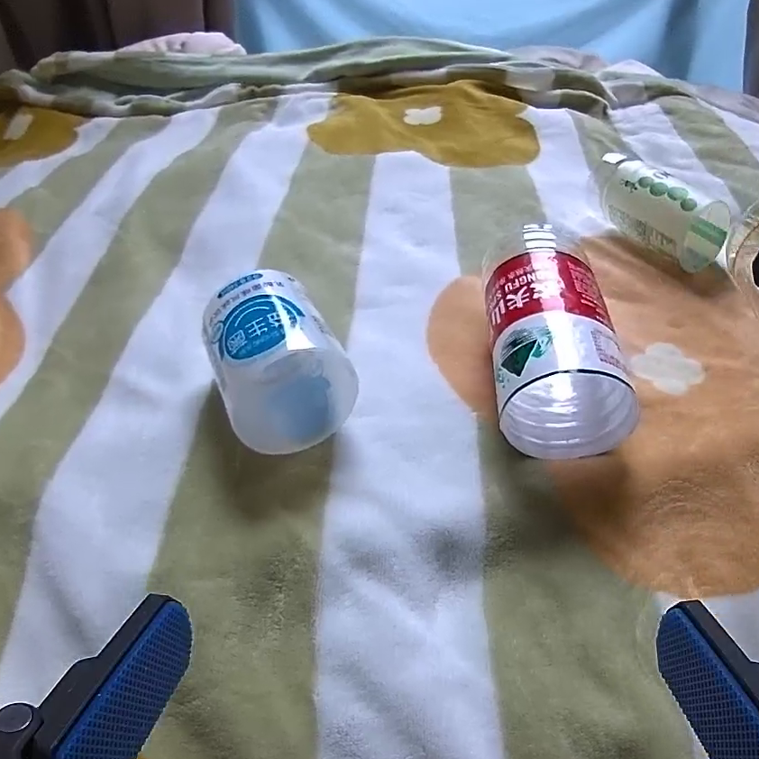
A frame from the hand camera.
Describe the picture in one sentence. Several clear plastic containers that look like cut bottles lie on a patterned blanket, with two gripper fingers at the bottom edge.
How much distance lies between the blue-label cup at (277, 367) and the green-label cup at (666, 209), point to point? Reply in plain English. 297 mm
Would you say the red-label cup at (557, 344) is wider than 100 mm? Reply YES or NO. NO
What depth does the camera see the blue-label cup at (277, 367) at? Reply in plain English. Estimated at 224 mm.
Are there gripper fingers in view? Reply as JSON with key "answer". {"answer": "yes"}
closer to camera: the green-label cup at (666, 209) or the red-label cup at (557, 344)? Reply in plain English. The red-label cup.
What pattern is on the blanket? Green and white stripes with large flowers
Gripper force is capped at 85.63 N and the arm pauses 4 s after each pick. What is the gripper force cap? 85.63 N
